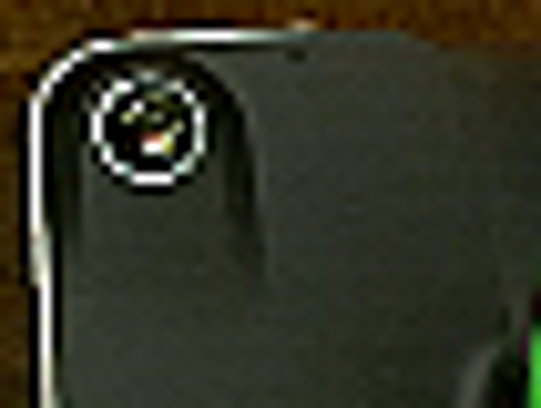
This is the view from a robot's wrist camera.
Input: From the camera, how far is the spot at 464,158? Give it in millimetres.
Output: 497mm
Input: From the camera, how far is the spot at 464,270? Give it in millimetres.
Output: 481mm
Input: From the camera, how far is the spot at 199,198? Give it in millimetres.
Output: 470mm
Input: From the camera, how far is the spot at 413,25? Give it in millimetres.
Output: 839mm
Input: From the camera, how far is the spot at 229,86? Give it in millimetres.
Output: 488mm
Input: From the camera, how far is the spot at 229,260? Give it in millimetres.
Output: 465mm
